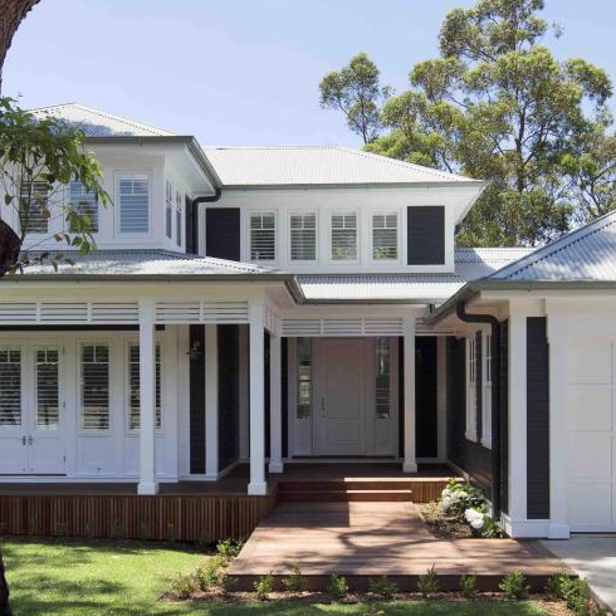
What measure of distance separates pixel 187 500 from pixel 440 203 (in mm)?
7745

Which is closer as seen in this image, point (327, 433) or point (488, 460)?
point (488, 460)

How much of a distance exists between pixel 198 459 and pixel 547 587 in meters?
6.67

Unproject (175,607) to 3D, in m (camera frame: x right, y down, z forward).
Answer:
(-1.10, 2.50, 7.74)

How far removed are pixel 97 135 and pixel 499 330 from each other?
6708 millimetres

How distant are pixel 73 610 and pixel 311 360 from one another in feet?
31.4

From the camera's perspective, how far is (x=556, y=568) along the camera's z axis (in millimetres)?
8271

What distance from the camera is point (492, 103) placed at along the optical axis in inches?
1273

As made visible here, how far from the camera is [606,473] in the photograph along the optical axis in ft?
33.0

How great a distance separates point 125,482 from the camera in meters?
13.5

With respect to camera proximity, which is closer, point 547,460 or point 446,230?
point 547,460

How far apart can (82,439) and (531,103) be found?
23.5 metres

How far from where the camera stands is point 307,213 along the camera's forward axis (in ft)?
55.8

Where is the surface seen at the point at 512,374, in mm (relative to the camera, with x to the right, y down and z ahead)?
(2230, 719, 9991)

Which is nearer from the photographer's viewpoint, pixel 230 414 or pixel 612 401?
pixel 612 401

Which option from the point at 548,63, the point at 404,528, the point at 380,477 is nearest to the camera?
the point at 404,528

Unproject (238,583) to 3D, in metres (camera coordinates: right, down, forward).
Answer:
(-0.62, 2.47, 8.30)

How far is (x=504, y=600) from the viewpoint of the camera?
7.74 m

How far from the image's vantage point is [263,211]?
17.0m

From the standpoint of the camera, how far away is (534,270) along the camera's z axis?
10053mm

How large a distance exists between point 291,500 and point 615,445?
197 inches

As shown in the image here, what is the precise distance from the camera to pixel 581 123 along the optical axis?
32.2m

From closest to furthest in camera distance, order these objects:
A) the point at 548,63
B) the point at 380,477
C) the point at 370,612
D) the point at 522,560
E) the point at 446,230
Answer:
1. the point at 370,612
2. the point at 522,560
3. the point at 380,477
4. the point at 446,230
5. the point at 548,63
